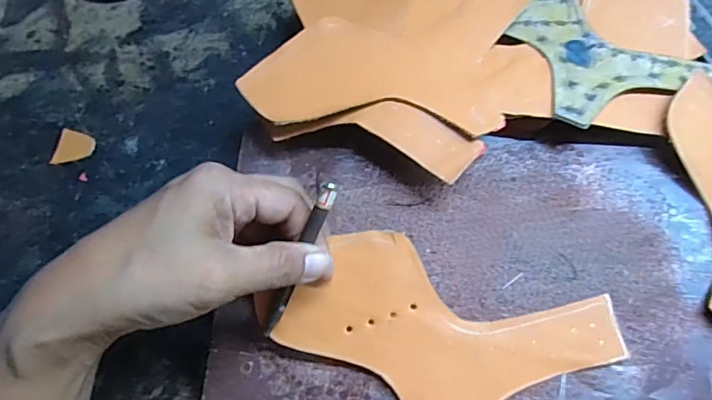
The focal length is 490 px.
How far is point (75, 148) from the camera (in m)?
0.345
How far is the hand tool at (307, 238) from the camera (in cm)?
24.7
